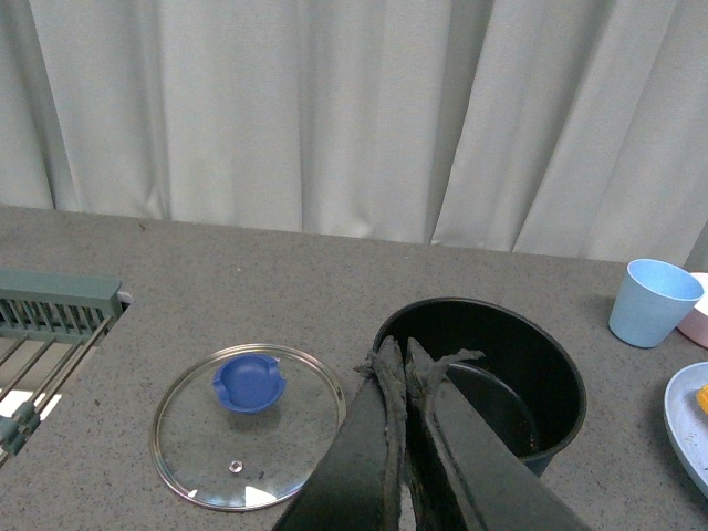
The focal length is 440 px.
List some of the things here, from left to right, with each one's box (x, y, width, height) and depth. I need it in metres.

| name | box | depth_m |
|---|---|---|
| white curtain | [0, 0, 708, 270] | 0.574 |
| green dish rack | [0, 268, 123, 199] | 0.557 |
| glass pot lid | [149, 344, 197, 167] | 0.364 |
| black pot | [374, 298, 212, 178] | 0.419 |
| light blue cup | [608, 259, 96, 89] | 0.470 |
| light blue plate | [664, 362, 44, 136] | 0.422 |
| pink cup | [677, 272, 31, 76] | 0.518 |

